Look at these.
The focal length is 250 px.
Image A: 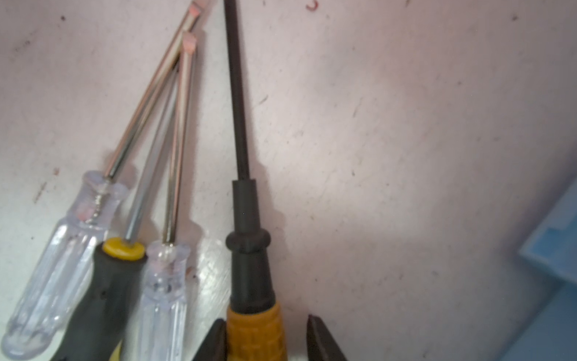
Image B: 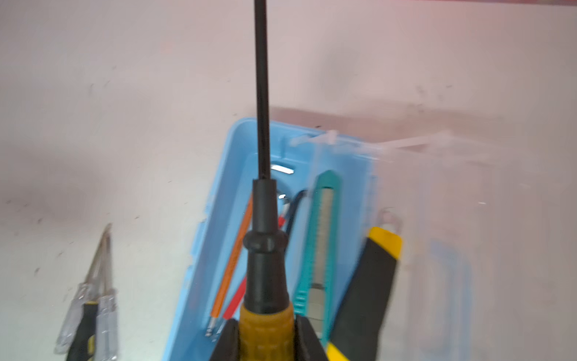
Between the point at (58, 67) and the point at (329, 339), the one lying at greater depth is the point at (58, 67).
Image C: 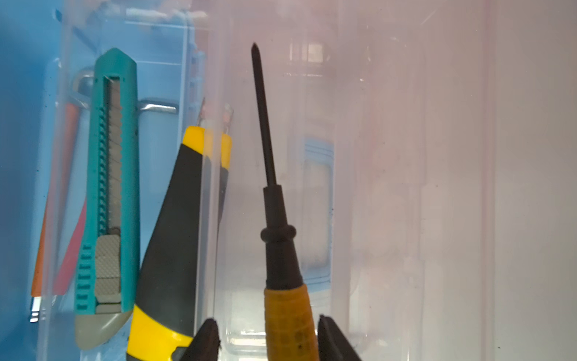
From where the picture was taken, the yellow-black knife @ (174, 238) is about 13.0 centimeters away.
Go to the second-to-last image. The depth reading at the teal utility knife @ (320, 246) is 22.0 centimeters.
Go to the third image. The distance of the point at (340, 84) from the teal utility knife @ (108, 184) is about 21.2 centimeters.
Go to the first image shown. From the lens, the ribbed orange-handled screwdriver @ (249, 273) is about 8.2 centimeters away.
